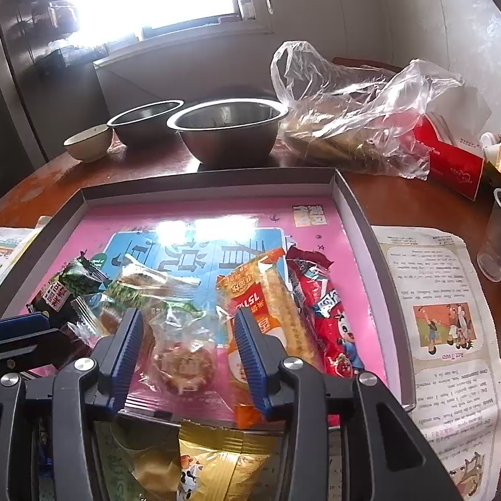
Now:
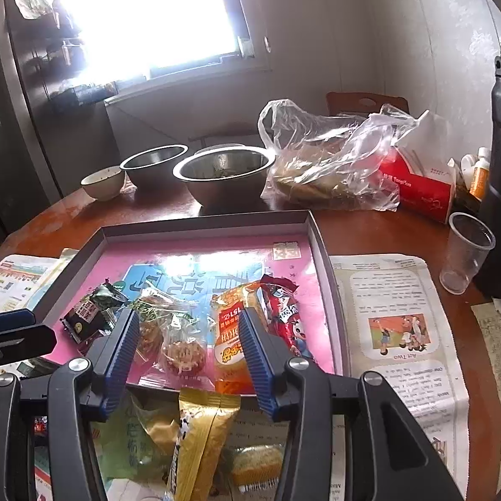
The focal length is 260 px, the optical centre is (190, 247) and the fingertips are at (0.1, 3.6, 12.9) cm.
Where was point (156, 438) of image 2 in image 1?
[148, 485]
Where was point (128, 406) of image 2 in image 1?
[108, 435]
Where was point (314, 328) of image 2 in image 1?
[359, 322]
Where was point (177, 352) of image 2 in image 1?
[176, 363]
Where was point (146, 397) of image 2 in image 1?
[132, 429]
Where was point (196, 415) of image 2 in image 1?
[206, 466]
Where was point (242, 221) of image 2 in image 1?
[252, 178]
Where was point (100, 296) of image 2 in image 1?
[72, 276]
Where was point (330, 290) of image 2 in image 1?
[375, 268]
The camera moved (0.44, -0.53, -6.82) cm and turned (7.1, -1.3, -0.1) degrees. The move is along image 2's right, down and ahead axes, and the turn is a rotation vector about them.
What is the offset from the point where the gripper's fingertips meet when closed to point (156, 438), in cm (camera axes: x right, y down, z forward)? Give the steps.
In image 1: (148, 485)
Lens distortion: too large to triangulate
Depth by eye ≈ 13.6 cm
Right of the camera ≈ -2.2 cm
Down from the camera ≈ 12.6 cm
From the fingertips = (right, down, depth) − fingertips = (-2.2, 12.6, 13.6) − (0.1, 3.6, 12.9) = (-2.3, 9.0, 0.7) cm
Would closing now pinch that exact spot? no
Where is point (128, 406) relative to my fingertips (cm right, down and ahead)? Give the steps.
In image 1: (108, 435)
Lens distortion: too large to triangulate
Depth by eye ≈ 16.6 cm
Right of the camera ≈ -4.8 cm
Down from the camera ≈ 12.1 cm
From the fingertips = (right, down, depth) − fingertips = (-4.8, 12.1, 16.6) − (0.1, 3.6, 12.9) = (-4.9, 8.5, 3.7) cm
Would closing now pinch that exact spot? no
